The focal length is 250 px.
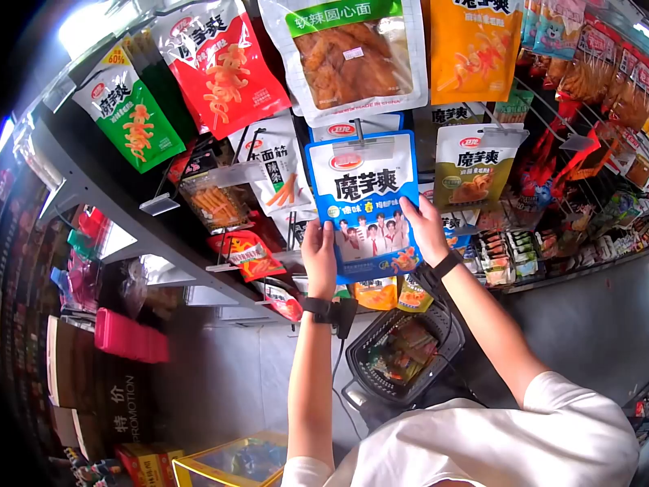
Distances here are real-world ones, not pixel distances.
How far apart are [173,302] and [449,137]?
2.257 m

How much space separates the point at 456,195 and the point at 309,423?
0.505 metres

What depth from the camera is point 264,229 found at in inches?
30.96

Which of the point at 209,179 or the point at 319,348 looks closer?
the point at 319,348

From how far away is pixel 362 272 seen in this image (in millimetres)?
456

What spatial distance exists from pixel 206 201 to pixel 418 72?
0.513 metres

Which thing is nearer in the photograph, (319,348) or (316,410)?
(316,410)

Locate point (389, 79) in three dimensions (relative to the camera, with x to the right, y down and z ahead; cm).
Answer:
(7.6, -22.0, 27.3)

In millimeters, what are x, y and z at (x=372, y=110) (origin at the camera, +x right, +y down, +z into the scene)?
(61, -192, 319)

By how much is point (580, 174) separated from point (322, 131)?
2.943 feet

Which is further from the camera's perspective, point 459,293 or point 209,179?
point 209,179

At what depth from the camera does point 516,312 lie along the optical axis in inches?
48.08

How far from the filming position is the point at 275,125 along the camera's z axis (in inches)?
17.19

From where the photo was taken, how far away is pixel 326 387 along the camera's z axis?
335 mm

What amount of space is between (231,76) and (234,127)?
3.68 inches

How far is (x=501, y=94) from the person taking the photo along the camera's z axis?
27.9 centimetres

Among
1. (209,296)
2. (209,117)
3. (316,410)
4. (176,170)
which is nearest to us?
(316,410)

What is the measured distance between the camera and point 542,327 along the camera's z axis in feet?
3.557

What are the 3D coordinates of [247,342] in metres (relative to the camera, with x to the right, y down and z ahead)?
(-0.580, 0.692, 1.639)

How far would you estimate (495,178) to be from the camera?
41.6 cm

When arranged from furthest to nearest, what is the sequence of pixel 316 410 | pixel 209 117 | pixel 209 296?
pixel 209 296 → pixel 209 117 → pixel 316 410

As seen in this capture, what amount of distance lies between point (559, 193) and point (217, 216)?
3.185ft

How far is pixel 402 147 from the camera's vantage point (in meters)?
0.360
